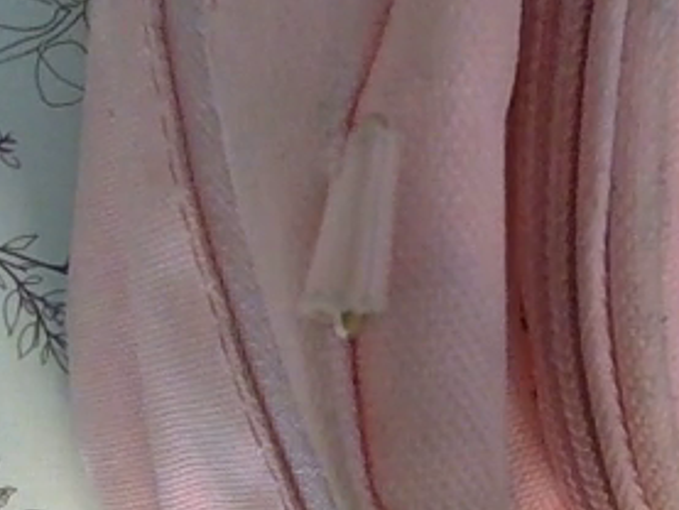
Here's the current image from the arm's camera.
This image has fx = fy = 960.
Operator: Work out how far point <489, 82> is from the camera's viewpoint. [mm] Just the number.
Robot: 84
Operator: Depth ordering question: point <413, 101> in front of point <62, 175> relative to the camera?
Robot: Yes
Operator: I'd like the distance from the camera to point <538, 494>. [mm] Just the number.
Robot: 103
Operator: How far away from the viewer does point <248, 148> sit in mm? Just the number.
Robot: 100
Operator: Please determine how far apart point <207, 494> and point <538, 155> are. [mm] Just the number.
Robot: 65
